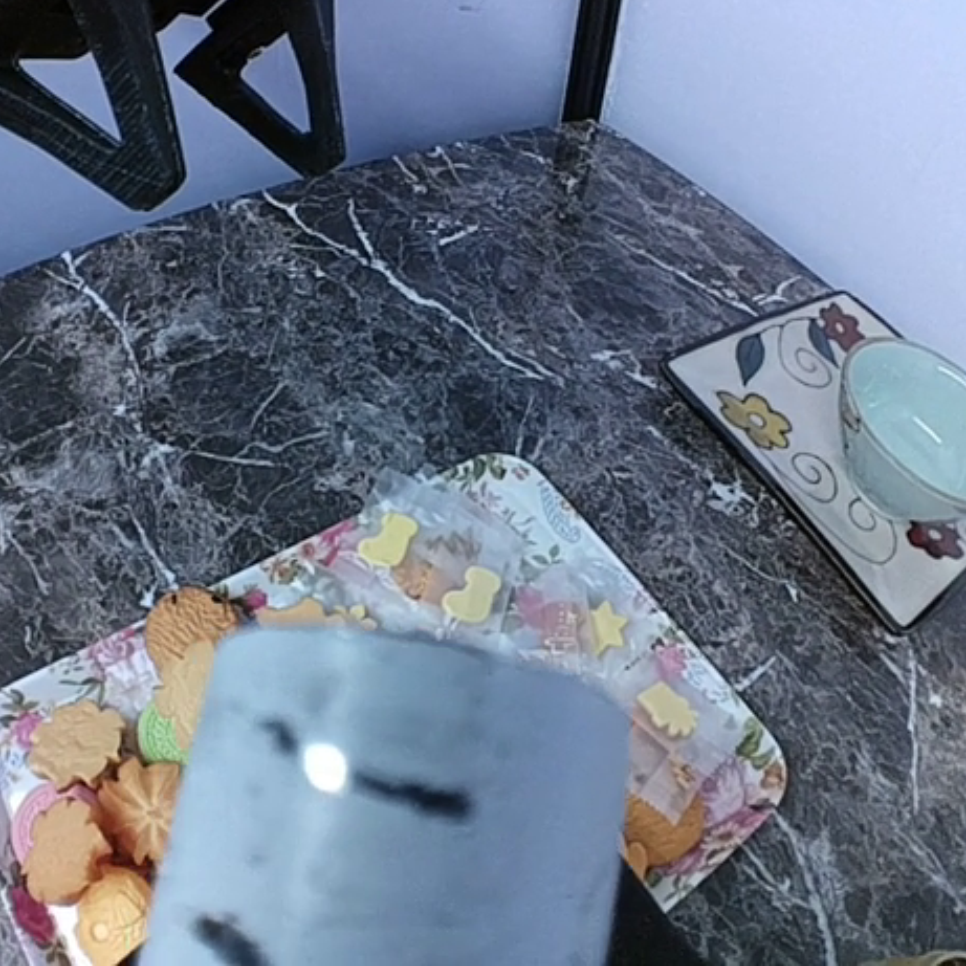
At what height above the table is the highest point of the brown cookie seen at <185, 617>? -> It reaches 2.4 centimeters.
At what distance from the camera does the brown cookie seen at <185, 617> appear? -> About 28.0 centimeters from the camera.
